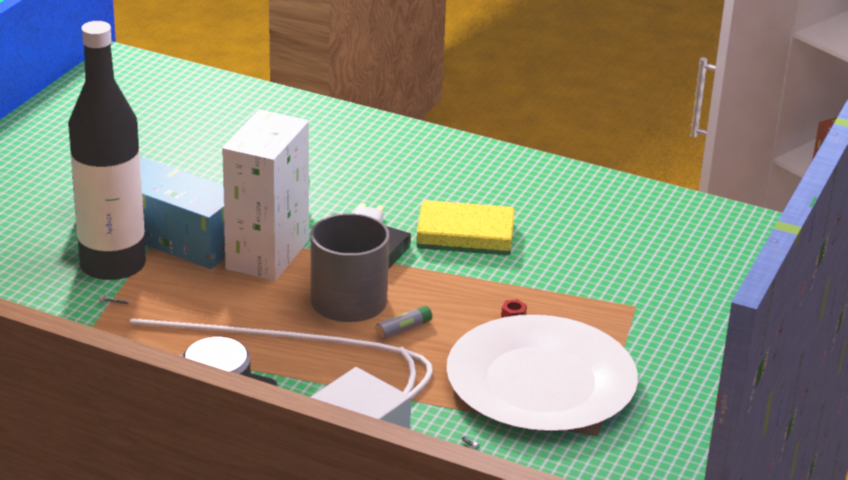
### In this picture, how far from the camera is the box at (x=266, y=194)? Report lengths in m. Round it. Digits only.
2.0

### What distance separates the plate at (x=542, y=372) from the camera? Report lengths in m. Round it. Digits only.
1.9

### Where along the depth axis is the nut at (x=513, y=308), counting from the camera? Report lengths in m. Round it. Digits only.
2.0

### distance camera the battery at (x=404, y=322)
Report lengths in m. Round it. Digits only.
2.0

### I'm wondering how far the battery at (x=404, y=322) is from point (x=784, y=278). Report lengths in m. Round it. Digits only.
0.6

